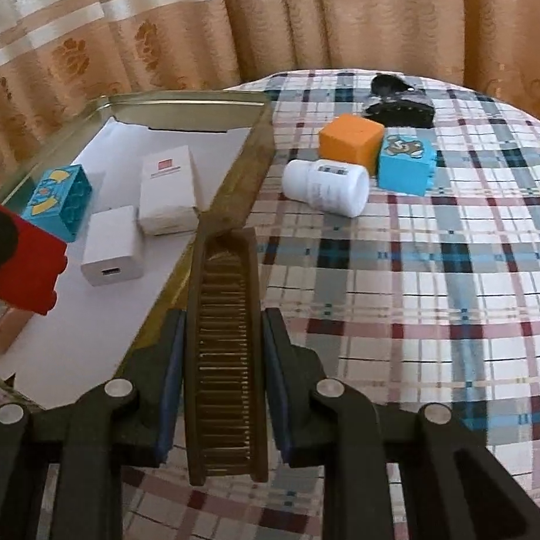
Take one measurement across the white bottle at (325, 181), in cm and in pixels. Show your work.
Real span ≈ 3.3 cm
Edge pixels: (319, 209), (331, 160)
Span in the image = √((331 - 319)² + (209 - 160)²) = 50 px
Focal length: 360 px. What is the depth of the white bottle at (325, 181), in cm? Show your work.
Distance = focal length × real span / span in the image = 360 × 3.3 / 50 = 23.8 cm
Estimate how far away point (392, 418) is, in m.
0.068
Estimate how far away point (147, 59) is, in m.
0.498
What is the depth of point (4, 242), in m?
0.105
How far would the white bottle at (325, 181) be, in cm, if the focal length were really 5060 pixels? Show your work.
Distance = focal length × real span / span in the image = 5060 × 3.3 / 50 = 334.0 cm
